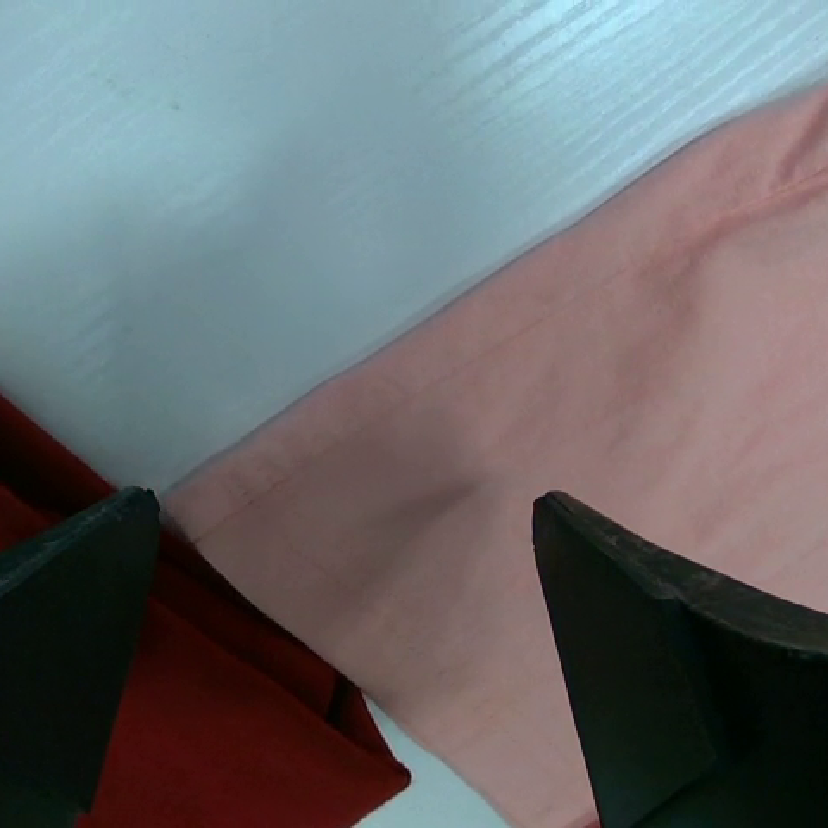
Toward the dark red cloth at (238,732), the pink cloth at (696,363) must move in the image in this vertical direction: down.
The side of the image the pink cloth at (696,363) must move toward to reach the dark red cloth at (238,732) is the left.
